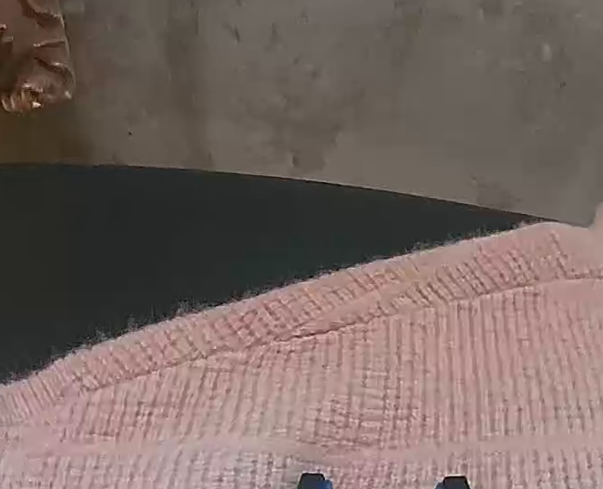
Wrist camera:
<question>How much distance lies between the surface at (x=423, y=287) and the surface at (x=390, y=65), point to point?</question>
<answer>283 millimetres</answer>
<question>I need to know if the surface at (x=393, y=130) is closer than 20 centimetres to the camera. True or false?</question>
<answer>False</answer>
